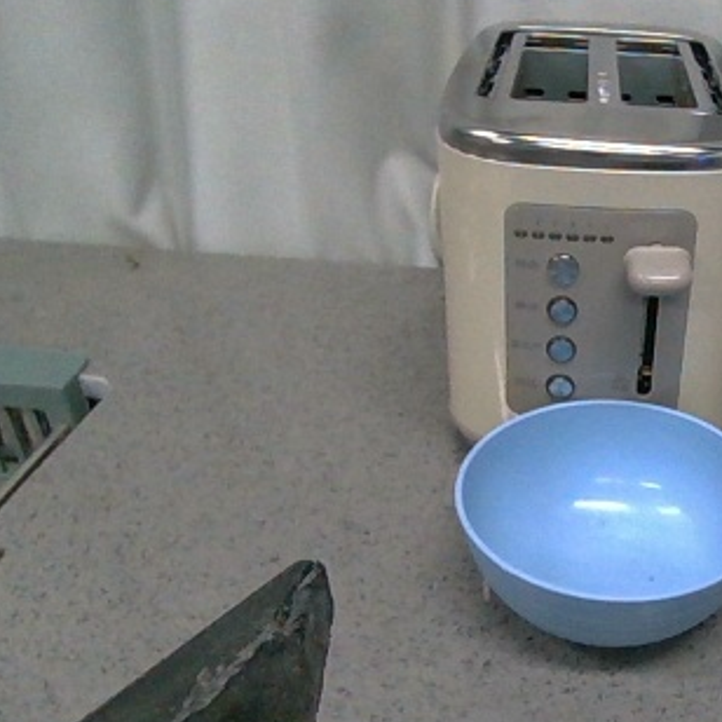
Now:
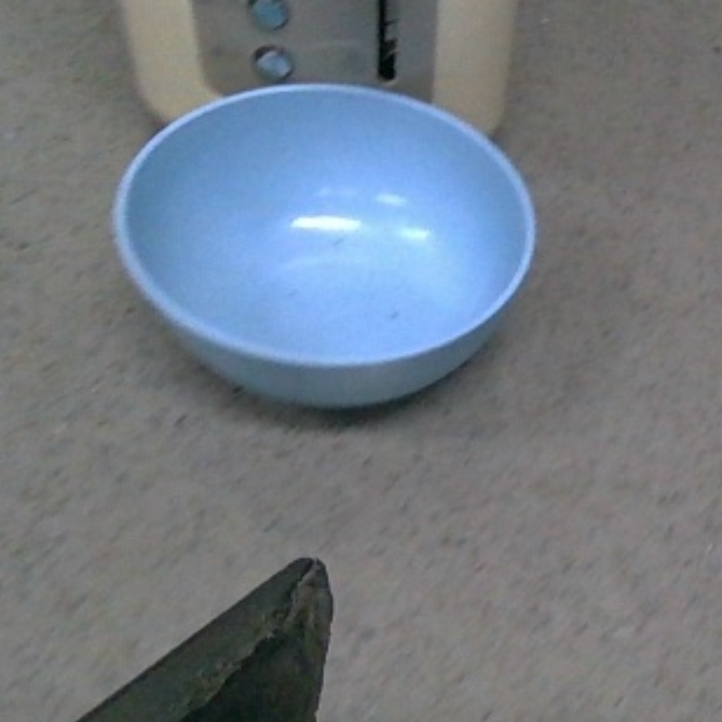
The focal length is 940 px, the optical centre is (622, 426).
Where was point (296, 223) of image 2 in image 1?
[577, 504]
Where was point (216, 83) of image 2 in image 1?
[516, 404]
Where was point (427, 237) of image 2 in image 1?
[679, 514]
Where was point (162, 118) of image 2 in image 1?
[470, 433]
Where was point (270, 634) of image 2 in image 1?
on the gripper
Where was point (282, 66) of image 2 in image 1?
[566, 389]
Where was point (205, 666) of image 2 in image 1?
on the gripper
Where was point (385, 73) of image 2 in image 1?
[641, 390]
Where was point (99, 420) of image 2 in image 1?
[426, 663]
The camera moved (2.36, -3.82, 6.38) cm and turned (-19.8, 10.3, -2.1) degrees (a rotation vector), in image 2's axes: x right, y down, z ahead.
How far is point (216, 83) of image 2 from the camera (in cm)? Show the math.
Match in image 1: (516, 404)
Lens distortion: small
Without the rotation = (516, 404) rotated by (19.8, -10.3, 2.1) degrees = (330, 46)
Parallax in x = 330 - 216 = 114 px
Pixels from centre = 330 - 622 = -292 px
Depth = (focal length · move right - pixels from centre · move ahead) / parallax = (940 · 2.36 - (-292) · 6.38) / 114 = (2218.4 - (-1862.96)) / 114 = 4081.36 / 114 = 35.8 cm
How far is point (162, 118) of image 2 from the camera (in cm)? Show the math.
Match in image 1: (470, 433)
Lens distortion: small
Without the rotation = (470, 433) rotated by (19.8, -10.3, 2.1) degrees = (278, 77)
Parallax in x = 278 - 162 = 116 px
Pixels from centre = 278 - 622 = -344 px
Depth = (focal length · move right - pixels from centre · move ahead) / parallax = (940 · 2.36 - (-344) · 6.38) / 116 = (2218.4 - (-2194.72)) / 116 = 4413.12 / 116 = 38.0 cm
